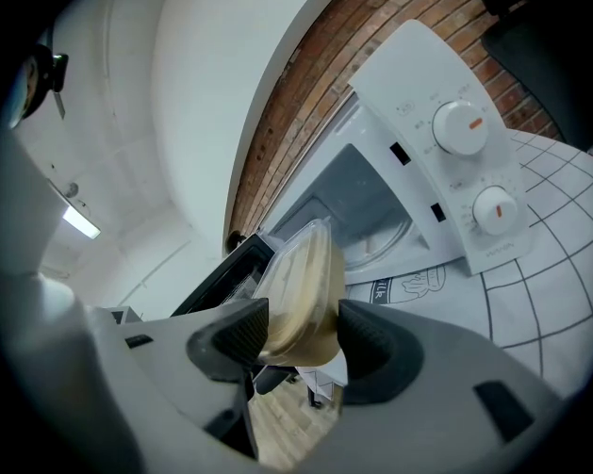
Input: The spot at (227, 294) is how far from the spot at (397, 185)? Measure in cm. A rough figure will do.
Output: 37 cm.
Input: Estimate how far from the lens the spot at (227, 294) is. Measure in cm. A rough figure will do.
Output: 30 cm.
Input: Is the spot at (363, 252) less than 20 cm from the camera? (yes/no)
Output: No.
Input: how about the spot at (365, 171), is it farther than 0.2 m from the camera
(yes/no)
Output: Yes.
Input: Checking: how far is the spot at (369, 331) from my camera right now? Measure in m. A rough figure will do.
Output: 0.07 m.
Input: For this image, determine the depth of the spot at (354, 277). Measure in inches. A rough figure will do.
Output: 11 in.
